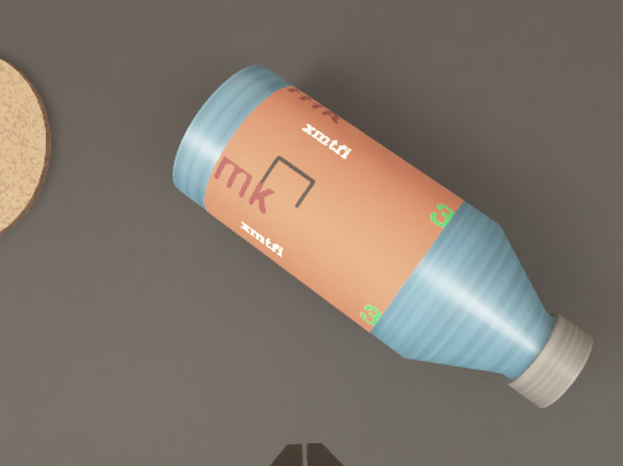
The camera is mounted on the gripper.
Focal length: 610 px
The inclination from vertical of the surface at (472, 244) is 53 degrees.
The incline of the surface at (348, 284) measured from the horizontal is 36 degrees.
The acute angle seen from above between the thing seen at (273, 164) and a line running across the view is 35 degrees.
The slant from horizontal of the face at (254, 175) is 10 degrees.
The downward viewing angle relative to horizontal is 78 degrees.
